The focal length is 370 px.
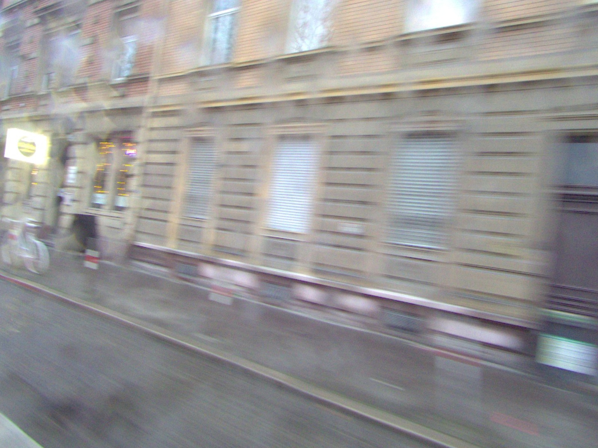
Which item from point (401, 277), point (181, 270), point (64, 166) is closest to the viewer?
point (401, 277)

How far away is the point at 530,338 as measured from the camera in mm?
5230

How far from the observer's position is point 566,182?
213 inches

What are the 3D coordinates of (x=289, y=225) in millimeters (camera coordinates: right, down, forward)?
(-204, 35, 7668)

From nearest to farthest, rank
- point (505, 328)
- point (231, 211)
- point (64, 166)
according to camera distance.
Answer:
point (505, 328), point (231, 211), point (64, 166)

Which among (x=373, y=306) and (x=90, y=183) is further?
(x=90, y=183)

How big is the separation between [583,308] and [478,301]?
1320mm

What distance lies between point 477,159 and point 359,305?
297 centimetres

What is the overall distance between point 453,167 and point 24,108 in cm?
1507

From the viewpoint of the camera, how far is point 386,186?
21.4 feet

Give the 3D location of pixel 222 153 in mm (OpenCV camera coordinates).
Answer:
(-1769, -1569, 8531)

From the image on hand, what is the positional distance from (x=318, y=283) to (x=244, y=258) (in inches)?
73.1

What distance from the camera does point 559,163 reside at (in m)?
5.48

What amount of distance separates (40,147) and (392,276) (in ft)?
40.8

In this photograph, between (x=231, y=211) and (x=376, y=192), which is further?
(x=231, y=211)

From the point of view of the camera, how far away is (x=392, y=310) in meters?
6.26

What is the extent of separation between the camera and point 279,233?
7.63 meters

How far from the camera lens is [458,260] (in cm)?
579

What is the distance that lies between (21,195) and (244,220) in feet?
34.9

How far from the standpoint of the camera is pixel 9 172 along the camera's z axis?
45.0 ft

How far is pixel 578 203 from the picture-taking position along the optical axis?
5.31m

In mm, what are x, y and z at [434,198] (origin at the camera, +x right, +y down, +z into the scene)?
(2290, -415, 6265)

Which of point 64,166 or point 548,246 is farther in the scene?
point 64,166
